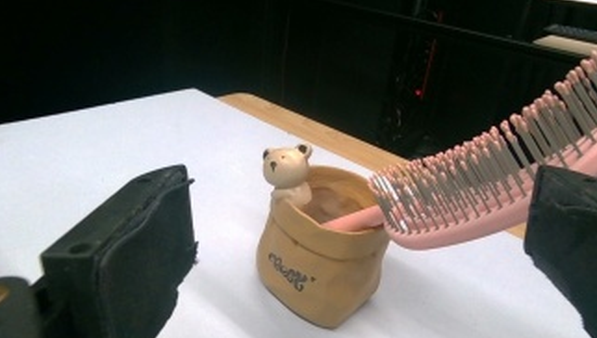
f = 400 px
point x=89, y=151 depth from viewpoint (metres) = 0.420
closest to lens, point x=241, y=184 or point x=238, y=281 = point x=238, y=281
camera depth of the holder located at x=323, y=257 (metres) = 0.229
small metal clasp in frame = NO
